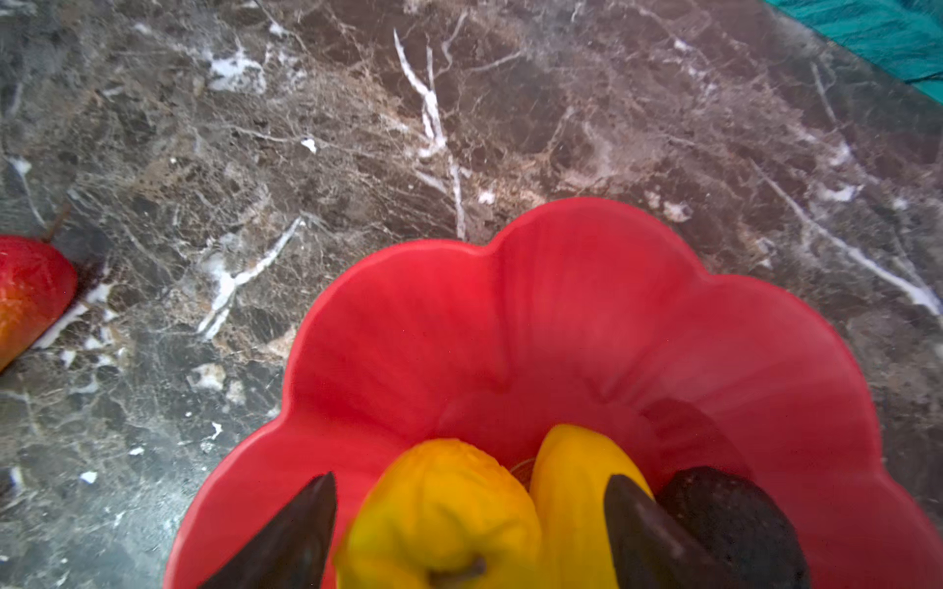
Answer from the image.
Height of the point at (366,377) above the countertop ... 3.6 cm
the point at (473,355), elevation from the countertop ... 2.4 cm
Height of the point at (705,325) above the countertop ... 3.4 cm
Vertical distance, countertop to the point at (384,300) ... 4.5 cm
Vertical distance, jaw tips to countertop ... 6.6 cm
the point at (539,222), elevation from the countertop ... 5.2 cm
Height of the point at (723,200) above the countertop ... 0.0 cm
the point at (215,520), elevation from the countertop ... 4.5 cm
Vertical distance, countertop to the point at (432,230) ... 0.0 cm
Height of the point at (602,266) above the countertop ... 4.3 cm
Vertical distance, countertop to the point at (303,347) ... 5.0 cm
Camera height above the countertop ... 16.8 cm
